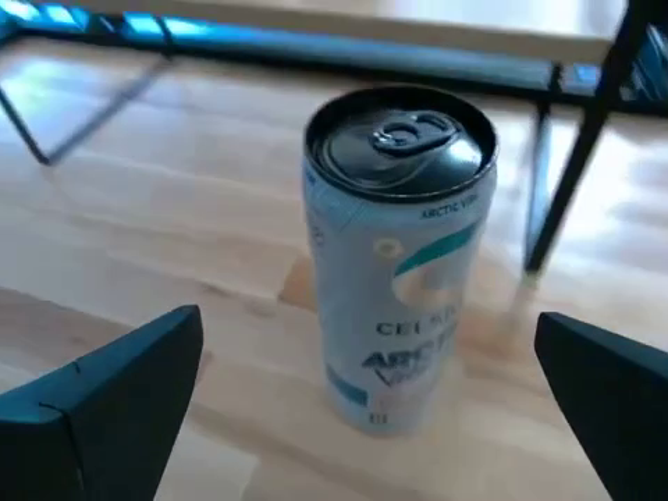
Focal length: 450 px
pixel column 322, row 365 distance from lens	25 cm
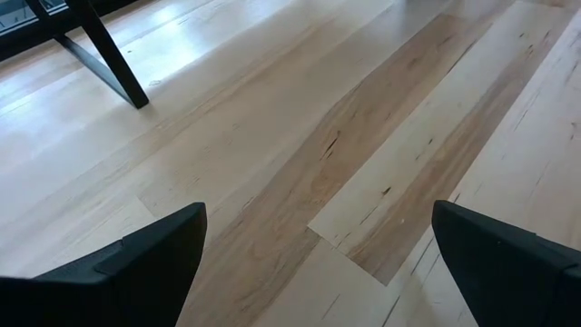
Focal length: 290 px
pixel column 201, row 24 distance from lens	30 cm
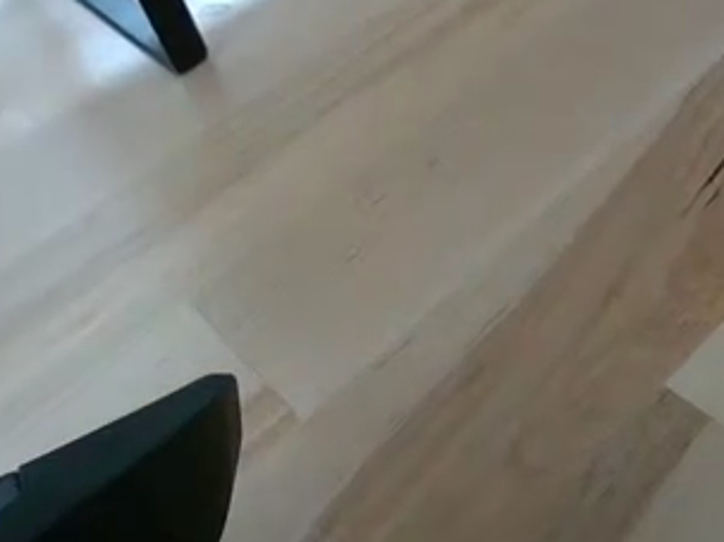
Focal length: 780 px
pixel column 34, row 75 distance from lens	25 cm
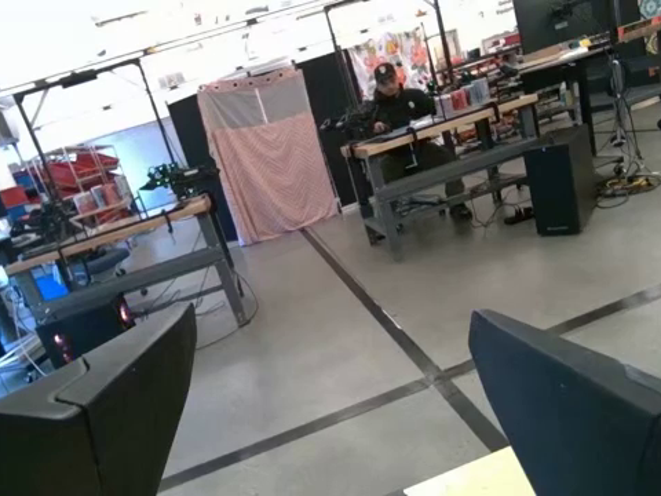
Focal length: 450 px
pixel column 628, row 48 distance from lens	447 cm
